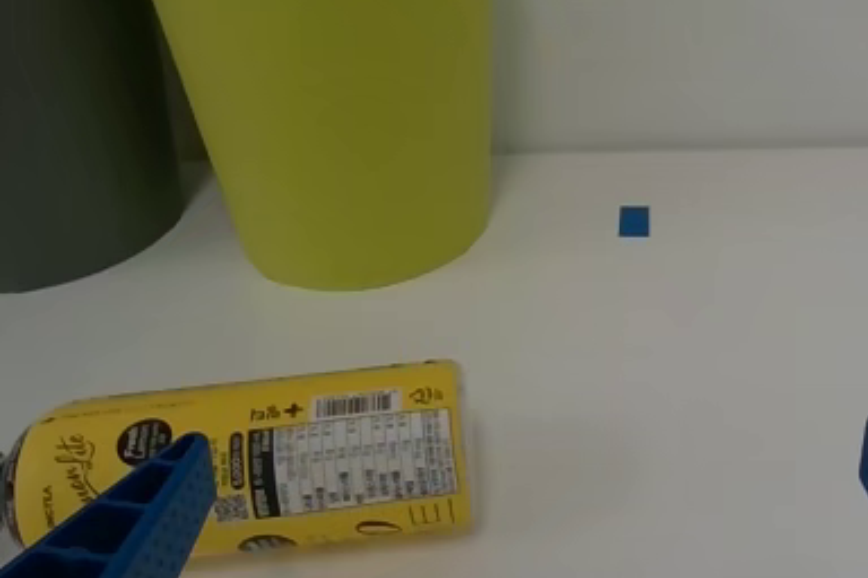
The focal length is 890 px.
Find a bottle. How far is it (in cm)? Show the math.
Pixel: (360, 454)
Opposite edges: (225, 385), (240, 550)
Size in the image = sqrt((240 - 225)^2 + (550 - 385)^2) = 166 px
True size: about 6.0 cm
Depth = focal length * true size / size in the image = 890 * 6.0 / 166 = 32.2 cm
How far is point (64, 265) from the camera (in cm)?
52.1
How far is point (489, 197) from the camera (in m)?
0.56
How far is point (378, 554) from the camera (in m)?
0.34
